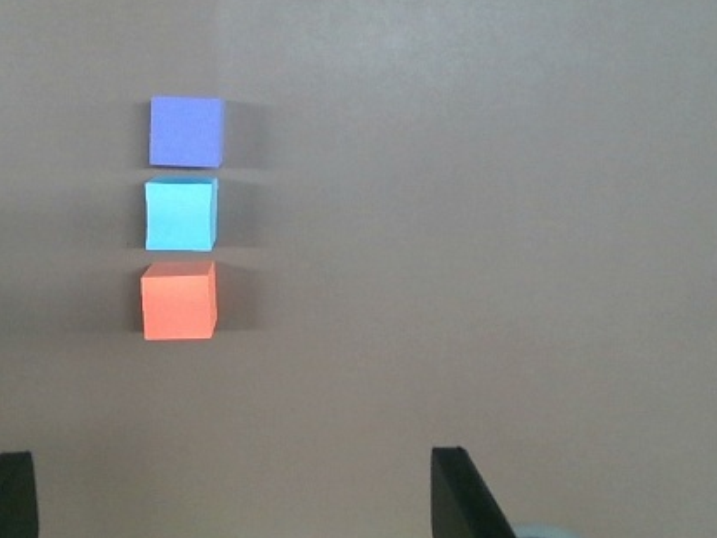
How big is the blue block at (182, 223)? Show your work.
True size: about 6.7 cm
Edges: (182, 177), (182, 250)
Apparent size = 250 - 177 = 73 px
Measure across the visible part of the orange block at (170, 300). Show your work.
True size: about 6.7 cm
Edges: (143, 300), (216, 300)
Apparent size = 216 - 143 = 73 px
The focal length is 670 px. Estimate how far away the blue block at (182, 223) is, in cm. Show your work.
Distance from the camera = focal length * true size / apparent size = 670 * 6.7 / 73 = 61.5 cm
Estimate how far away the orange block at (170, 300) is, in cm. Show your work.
Distance from the camera = focal length * true size / apparent size = 670 * 6.7 / 73 = 61.5 cm
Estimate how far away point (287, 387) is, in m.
0.697
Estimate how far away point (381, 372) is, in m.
0.693
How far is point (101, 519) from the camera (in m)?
0.724
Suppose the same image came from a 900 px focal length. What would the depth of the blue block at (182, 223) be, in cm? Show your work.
Distance from the camera = focal length * true size / apparent size = 900 * 6.7 / 73 = 82.6 cm
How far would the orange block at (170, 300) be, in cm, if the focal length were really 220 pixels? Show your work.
Distance from the camera = focal length * true size / apparent size = 220 * 6.7 / 73 = 20.2 cm
